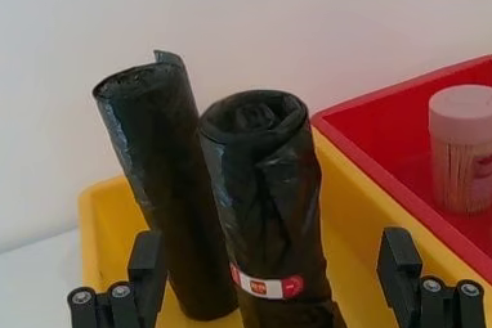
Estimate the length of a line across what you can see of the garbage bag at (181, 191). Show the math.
Real size ≈ 17.2 cm
Edges: (134, 68), (229, 313)
Apparent size = √((229 - 134)² + (313 - 68)²) = 263 px
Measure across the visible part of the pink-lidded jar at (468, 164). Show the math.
Real size ≈ 9.8 cm
Edges: (468, 85), (468, 212)
Apparent size = 212 - 85 = 127 px
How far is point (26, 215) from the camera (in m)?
0.444
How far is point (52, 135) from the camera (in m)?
0.411
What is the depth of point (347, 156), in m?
0.374
